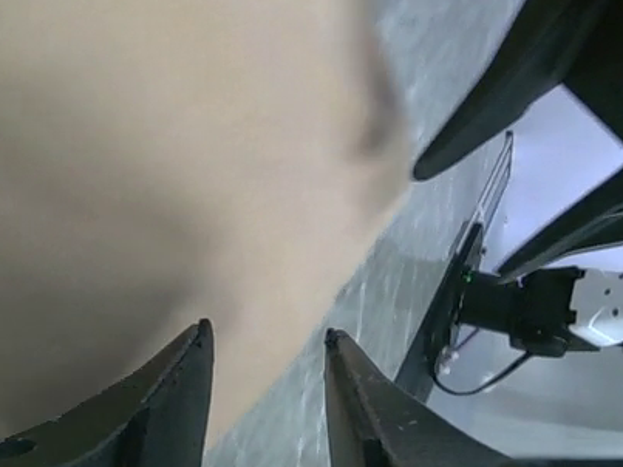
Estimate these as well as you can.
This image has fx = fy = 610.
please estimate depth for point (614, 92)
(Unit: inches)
8.9 in
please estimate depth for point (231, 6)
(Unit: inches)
7.0 in
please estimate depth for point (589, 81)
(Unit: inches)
9.2 in
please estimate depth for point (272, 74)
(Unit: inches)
8.0 in
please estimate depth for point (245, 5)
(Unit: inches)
7.2 in
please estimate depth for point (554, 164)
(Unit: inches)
34.1 in
